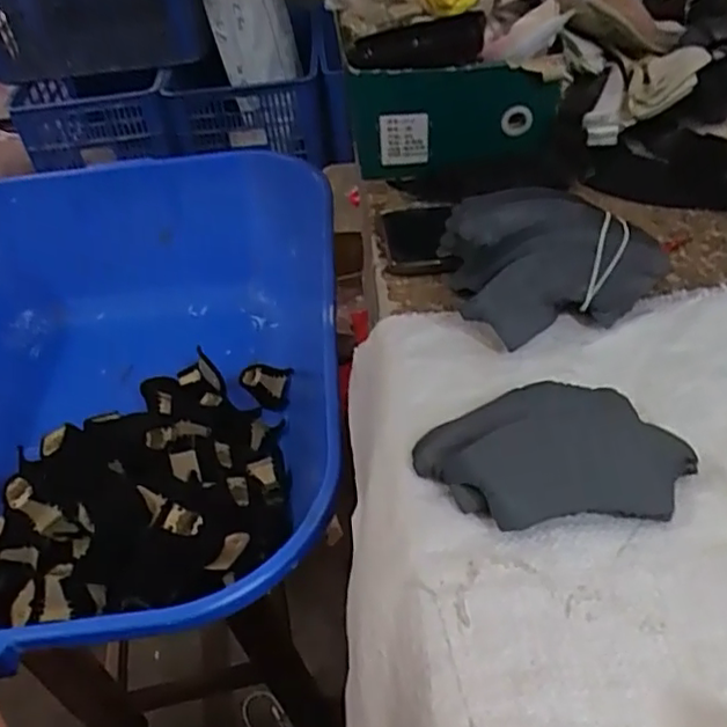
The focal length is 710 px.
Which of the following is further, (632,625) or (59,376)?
(59,376)

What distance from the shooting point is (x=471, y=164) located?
2.006ft

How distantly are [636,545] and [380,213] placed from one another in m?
0.35

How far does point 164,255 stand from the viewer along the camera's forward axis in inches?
36.05

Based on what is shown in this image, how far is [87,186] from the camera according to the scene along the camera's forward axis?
854 millimetres

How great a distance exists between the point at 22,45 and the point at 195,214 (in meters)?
1.28

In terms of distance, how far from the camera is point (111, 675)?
84.4cm

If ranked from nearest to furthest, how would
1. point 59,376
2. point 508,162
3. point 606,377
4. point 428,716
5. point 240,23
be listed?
point 428,716 < point 606,377 < point 508,162 < point 59,376 < point 240,23

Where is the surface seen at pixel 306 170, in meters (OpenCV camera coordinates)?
(-0.064, -0.216, 0.791)

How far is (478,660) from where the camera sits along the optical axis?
310 mm

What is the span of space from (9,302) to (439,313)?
62.4cm

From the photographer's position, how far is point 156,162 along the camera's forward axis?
0.86 meters

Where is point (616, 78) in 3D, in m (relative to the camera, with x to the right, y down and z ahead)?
(0.241, -0.272, 0.672)

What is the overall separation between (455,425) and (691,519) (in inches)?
5.05

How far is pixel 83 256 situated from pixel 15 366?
16.1 centimetres

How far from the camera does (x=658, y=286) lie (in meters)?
0.50

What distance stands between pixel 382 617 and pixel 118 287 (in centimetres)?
69.5

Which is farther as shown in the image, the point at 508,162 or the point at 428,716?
the point at 508,162

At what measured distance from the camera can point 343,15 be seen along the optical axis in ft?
2.39

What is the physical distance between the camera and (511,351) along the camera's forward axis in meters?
0.45

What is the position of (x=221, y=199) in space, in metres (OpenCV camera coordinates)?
(-0.176, -0.204, 0.877)

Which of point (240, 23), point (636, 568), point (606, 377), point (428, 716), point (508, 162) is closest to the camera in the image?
point (428, 716)

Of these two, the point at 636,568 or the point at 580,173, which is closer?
the point at 636,568
